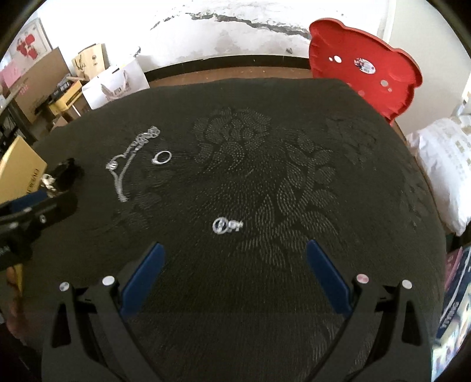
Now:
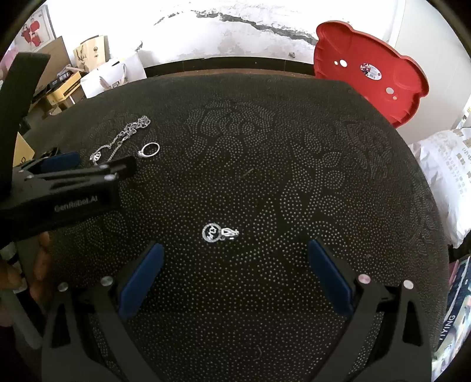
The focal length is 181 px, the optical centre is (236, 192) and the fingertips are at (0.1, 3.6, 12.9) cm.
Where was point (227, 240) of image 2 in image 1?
[233, 231]
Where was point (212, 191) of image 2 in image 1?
[220, 190]
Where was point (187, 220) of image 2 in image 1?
[199, 216]
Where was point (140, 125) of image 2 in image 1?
[150, 135]
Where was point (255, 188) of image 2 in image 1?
[256, 186]
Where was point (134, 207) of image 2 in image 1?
[153, 208]
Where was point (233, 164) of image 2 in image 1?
[236, 167]
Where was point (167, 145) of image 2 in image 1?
[177, 152]
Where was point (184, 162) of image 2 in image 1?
[194, 166]
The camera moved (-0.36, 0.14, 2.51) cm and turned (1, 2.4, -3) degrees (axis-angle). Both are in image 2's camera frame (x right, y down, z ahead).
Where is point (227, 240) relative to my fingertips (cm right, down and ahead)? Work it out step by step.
Same point in image 1: (233, 231)
Lens distortion: small
Without the rotation = (233, 231) rotated by (-1, -2.4, 3) degrees = (223, 234)
Parallax in y = 234 − 240 = -6 px, too small to triangulate
Depth ≈ 11.7 cm
Right of the camera = (x − centre x) × depth / focal length = (227 − 236) × 11.7 / 181 = -0.6 cm
Down from the camera = (y − centre y) × depth / focal length = (240 − 192) × 11.7 / 181 = 3.1 cm
Offset = (right, down, depth) − fingertips = (-0.6, 3.1, 11.7) − (0.1, 3.6, 12.9) = (-0.7, -0.5, -1.2) cm
Would the fingertips close on that exact spot? yes
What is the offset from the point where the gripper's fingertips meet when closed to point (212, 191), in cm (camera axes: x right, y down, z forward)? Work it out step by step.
Same point in image 1: (220, 190)
Lens distortion: small
Without the rotation = (220, 190) rotated by (-1, -2.4, 3) degrees = (212, 192)
Parallax in y = 192 − 191 = 1 px, too small to triangulate
Depth ≈ 13.5 cm
Right of the camera = (x − centre x) × depth / focal length = (212 − 236) × 13.5 / 181 = -1.8 cm
Down from the camera = (y − centre y) × depth / focal length = (191 − 192) × 13.5 / 181 = -0.1 cm
Offset = (right, down, depth) − fingertips = (-1.8, -0.1, 13.5) − (0.1, 3.6, 12.9) = (-1.9, -3.7, 0.6) cm
Would the fingertips close on that exact spot? no
